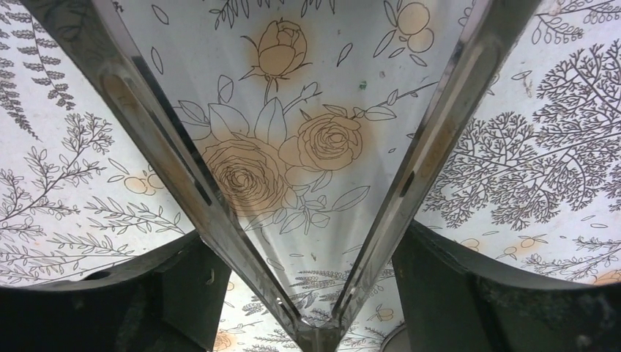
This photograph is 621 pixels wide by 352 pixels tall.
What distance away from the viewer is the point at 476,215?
0.495 ft

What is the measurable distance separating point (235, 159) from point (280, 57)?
1.82 inches

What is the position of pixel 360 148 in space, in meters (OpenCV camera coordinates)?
(0.019, -0.013, 0.129)

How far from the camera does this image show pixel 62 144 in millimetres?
127

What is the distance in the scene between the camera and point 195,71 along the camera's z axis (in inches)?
4.37

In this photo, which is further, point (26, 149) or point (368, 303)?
point (368, 303)

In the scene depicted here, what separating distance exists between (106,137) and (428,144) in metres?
0.128

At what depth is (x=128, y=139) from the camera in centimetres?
12.7

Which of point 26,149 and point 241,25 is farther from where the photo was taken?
point 26,149

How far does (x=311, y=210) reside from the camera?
0.487ft

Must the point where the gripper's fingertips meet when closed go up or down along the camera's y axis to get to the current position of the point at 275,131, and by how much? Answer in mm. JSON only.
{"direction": "up", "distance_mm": 37}

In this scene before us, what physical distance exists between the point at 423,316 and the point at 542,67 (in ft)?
0.314

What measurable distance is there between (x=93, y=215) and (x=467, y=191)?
0.575 ft

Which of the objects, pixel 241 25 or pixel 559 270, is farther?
pixel 559 270

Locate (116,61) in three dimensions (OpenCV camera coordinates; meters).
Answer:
(-0.062, -0.037, 0.100)

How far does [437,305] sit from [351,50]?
0.085 m

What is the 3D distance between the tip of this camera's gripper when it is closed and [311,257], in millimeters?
29

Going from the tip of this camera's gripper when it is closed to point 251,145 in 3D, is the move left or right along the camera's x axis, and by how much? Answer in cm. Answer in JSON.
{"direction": "left", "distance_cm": 2.4}

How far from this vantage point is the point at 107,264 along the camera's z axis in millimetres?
170

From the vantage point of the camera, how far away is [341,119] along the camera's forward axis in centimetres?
12.2

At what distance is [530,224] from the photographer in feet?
0.509

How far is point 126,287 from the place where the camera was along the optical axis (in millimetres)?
65

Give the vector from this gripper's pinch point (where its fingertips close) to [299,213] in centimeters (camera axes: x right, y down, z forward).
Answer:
(-0.6, -0.3, 0.0)

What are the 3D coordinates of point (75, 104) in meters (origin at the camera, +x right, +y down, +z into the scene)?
(-0.089, -0.028, 0.118)

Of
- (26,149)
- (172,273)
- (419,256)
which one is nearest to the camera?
(172,273)

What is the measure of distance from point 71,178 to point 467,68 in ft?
0.542

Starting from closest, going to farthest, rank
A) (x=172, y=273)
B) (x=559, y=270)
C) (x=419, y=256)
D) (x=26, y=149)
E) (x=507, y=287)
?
(x=507, y=287) < (x=172, y=273) < (x=419, y=256) < (x=26, y=149) < (x=559, y=270)
